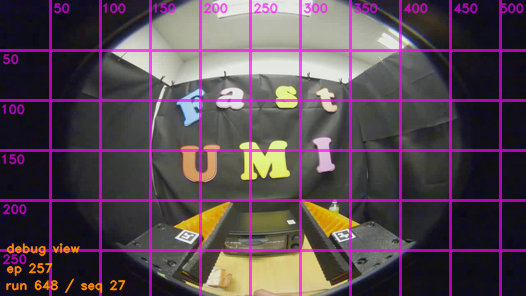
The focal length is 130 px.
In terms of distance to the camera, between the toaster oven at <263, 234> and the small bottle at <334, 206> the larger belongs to the small bottle.
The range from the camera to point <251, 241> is 36.4 cm.
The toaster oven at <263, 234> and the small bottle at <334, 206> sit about 43.7 cm from each other.
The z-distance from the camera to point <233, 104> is 97.6 cm.
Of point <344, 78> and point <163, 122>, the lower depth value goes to point <163, 122>.
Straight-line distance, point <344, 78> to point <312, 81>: 55.5 cm.
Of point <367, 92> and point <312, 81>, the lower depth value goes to point <367, 92>.
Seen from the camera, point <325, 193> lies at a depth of 89.1 cm.
